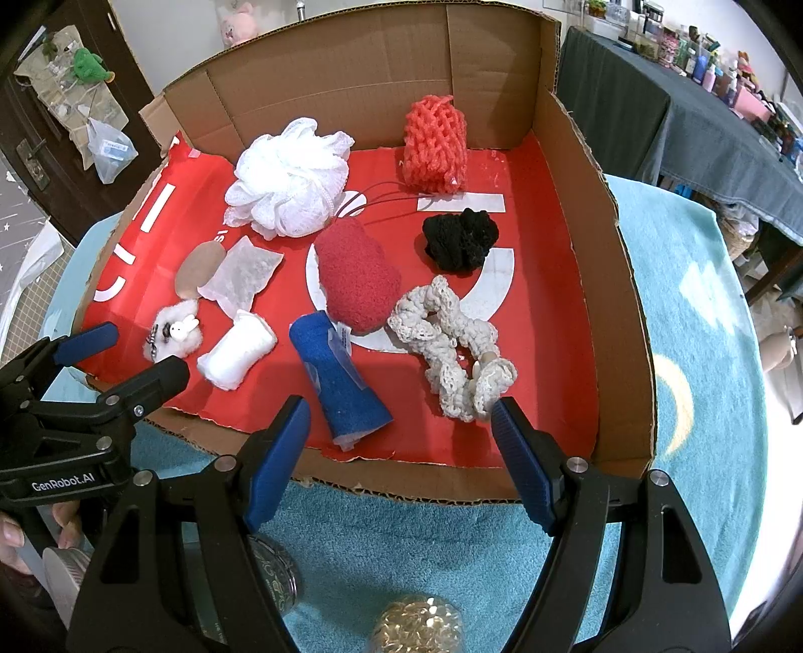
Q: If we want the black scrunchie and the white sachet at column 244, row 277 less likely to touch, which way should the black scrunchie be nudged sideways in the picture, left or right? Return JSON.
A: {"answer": "right"}
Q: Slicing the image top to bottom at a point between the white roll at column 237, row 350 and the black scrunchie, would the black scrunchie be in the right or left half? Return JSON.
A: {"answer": "right"}
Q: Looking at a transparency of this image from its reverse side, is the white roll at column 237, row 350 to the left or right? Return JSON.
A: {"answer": "right"}
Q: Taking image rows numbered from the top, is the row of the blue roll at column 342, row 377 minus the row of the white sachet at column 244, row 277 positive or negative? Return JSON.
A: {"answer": "positive"}
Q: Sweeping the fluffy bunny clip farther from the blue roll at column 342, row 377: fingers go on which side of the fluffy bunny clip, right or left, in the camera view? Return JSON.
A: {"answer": "right"}
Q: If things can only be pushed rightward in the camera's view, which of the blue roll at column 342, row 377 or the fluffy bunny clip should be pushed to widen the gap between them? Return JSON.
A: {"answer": "the blue roll"}
